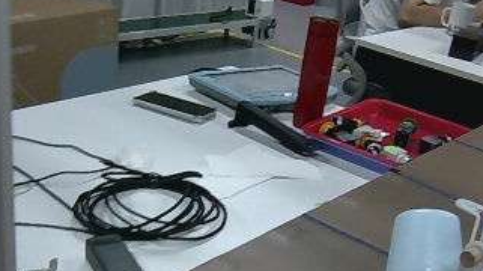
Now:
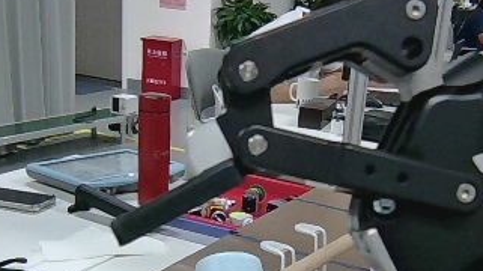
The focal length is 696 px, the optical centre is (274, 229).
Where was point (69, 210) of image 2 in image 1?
[229, 124]
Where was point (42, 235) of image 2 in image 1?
[207, 148]
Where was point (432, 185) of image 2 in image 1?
moved
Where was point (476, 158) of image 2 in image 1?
moved
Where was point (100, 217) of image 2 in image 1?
[258, 135]
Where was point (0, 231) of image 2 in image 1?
[169, 139]
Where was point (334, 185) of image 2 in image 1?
moved
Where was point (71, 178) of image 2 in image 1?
[232, 92]
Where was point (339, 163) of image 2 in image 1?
moved
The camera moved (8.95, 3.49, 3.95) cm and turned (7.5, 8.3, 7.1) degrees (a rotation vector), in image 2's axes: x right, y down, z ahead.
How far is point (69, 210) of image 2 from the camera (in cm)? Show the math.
Match in image 1: (229, 124)
Lens distortion: small
Corrected for the turn = (229, 124) rotated by (-7.5, -8.3, -7.1) degrees = (120, 227)
Shift in x = 120 - 69 = 51 px
Pixels from centre = 120 - 274 = -154 px
Depth = (focal length * move right - pixels from centre * move ahead) / shift = (696 * 8.95 - (-154) * 3.95) / 51 = (6229.2 - (-608.3)) / 51 = 6837.5 / 51 = 134.1 cm
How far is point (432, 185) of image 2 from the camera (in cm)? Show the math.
Match in image 1: it moved, so can't triangulate
Depth ~ 18.7 cm
